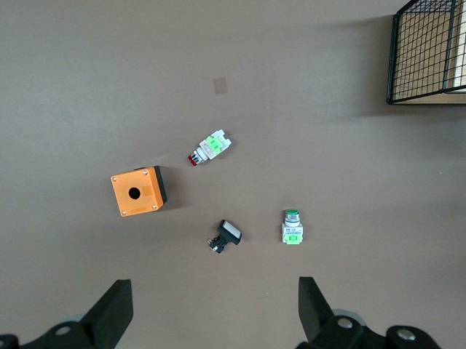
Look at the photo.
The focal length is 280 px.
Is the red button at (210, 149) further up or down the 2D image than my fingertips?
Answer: up
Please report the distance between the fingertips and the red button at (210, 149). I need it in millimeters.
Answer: 383 millimeters
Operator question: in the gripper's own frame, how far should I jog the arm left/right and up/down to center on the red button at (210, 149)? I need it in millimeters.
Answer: left: 37 millimeters, then up: 83 millimeters
